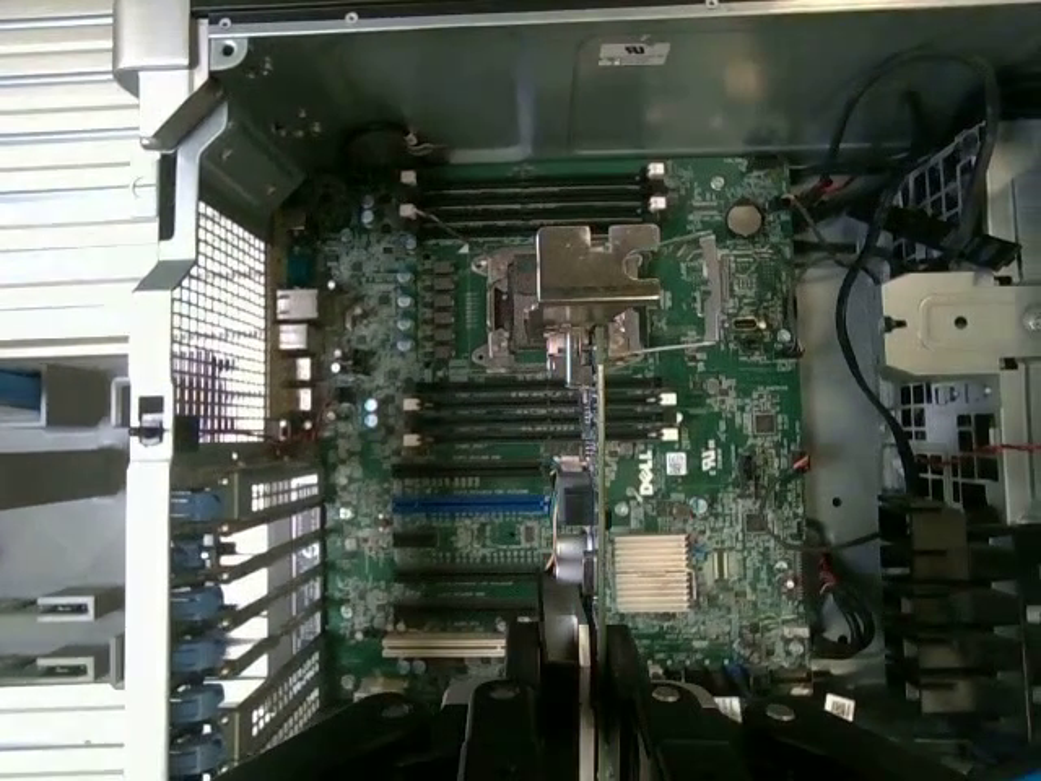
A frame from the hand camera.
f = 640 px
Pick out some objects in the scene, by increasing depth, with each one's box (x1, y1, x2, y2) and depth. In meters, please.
- black cable: [342, 120, 412, 148]; 0.354 m
- black cable: [831, 594, 864, 656]; 0.359 m
- black cable: [831, 582, 877, 652]; 0.369 m
- silver heatsink: [613, 534, 693, 613]; 0.373 m
- black cable: [812, 636, 857, 661]; 0.373 m
- black cable: [789, 150, 908, 177]; 0.373 m

